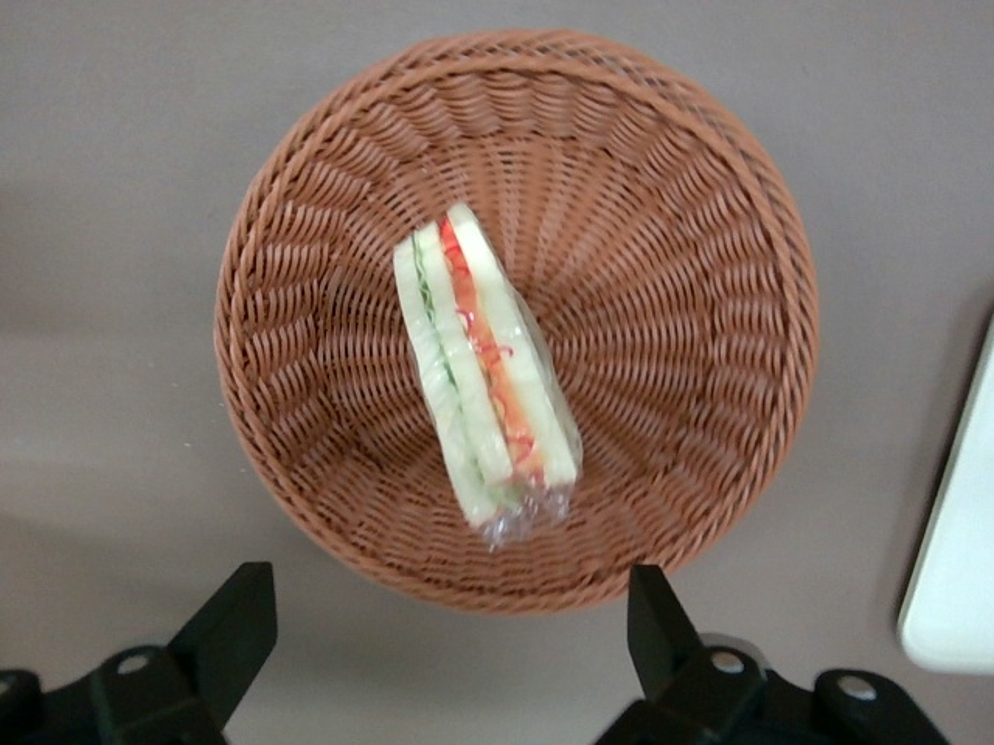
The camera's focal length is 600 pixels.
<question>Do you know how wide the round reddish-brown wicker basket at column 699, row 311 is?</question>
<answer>approximately 0.287 metres</answer>
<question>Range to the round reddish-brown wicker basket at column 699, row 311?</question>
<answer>approximately 0.327 metres</answer>
